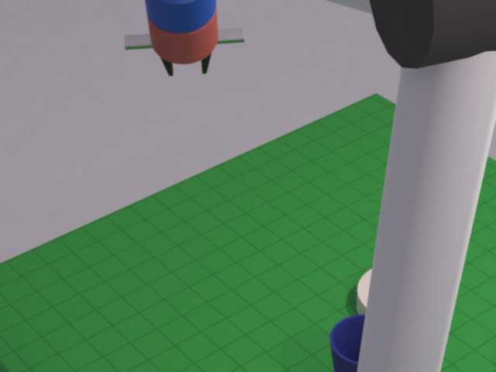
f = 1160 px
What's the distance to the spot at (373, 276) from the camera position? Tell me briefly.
I'd estimate 0.76m.
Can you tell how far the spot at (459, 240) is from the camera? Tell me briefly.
Close to 0.72m.
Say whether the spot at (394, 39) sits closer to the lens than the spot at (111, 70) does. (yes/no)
yes
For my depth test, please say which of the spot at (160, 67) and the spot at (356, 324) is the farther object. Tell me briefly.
The spot at (160, 67) sits farther back.
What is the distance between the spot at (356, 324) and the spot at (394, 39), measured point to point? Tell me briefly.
They're about 0.64m apart.
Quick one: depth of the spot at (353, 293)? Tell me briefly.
Around 1.39m.
